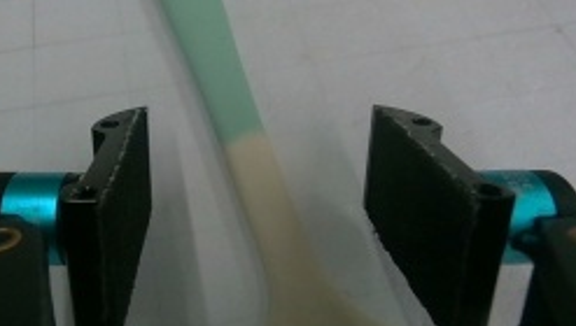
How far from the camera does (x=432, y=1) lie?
15.1 cm

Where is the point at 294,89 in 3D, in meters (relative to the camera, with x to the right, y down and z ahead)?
(0.001, -0.019, 0.130)

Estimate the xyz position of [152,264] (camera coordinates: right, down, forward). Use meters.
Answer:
(-0.028, 0.021, 0.104)

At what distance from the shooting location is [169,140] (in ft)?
0.386

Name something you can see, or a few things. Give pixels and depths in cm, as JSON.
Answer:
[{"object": "spoon", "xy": [227, 94], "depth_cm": 12.5}]

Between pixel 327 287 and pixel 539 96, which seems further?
pixel 539 96

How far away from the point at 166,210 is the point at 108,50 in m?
0.049

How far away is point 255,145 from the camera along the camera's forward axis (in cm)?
12.0

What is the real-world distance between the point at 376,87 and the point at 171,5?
0.059 meters

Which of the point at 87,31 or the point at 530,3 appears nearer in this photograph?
the point at 87,31

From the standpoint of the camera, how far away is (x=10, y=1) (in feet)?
0.432

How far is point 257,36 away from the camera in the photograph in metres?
0.137

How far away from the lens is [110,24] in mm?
132

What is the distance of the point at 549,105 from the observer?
137 mm

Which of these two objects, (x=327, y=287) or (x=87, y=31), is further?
(x=87, y=31)

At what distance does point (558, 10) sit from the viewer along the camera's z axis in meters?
0.155

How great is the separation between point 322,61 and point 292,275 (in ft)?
0.190

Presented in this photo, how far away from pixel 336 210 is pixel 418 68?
48mm
